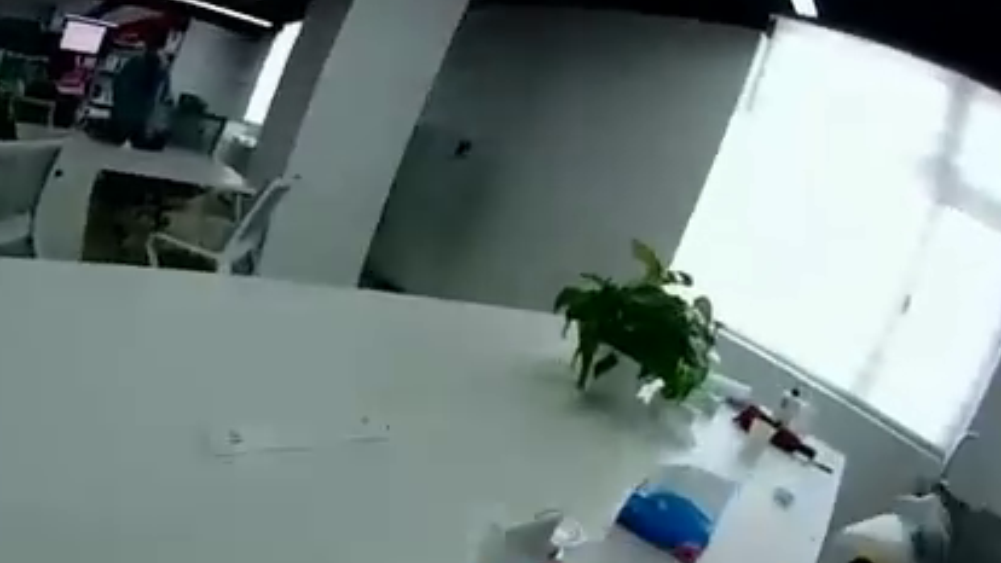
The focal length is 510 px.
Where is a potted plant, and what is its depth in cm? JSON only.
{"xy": [637, 329], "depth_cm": 107.5}
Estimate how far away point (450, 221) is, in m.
3.591
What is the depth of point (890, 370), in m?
1.942
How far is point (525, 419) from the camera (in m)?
0.934
